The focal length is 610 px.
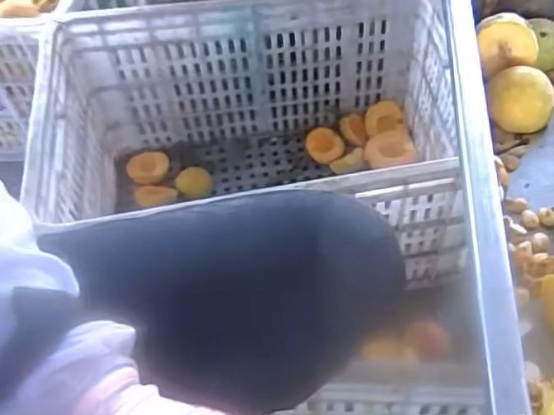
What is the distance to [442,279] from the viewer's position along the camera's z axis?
2.876 ft

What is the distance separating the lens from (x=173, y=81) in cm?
94.5

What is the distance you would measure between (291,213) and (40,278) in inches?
6.75

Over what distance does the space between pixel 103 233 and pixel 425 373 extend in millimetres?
290

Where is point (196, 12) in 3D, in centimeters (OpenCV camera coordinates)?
(-10.9, -26.7, 85.5)

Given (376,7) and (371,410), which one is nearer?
(371,410)

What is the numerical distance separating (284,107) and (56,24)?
353mm

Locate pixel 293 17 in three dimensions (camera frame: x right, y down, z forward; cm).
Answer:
(2.4, -27.0, 86.9)

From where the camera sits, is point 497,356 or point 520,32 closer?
point 497,356

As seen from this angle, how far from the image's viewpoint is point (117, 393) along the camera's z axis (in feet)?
0.924

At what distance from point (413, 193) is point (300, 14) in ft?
1.105

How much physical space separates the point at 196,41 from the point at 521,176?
557 mm

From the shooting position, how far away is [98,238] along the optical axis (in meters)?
0.433

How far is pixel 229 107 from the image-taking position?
3.287 ft

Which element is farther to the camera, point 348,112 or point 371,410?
point 348,112

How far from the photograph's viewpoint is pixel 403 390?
526 millimetres

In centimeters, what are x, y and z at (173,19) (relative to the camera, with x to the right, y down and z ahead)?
(-13.8, -25.6, 85.5)

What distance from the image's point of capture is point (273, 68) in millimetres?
937

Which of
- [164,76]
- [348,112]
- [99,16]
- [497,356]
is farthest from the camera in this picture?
[348,112]

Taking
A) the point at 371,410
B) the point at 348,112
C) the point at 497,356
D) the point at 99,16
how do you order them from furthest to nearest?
1. the point at 348,112
2. the point at 99,16
3. the point at 371,410
4. the point at 497,356

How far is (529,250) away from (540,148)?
11.3cm

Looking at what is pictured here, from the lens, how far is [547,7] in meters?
0.550

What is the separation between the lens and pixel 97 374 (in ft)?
0.920
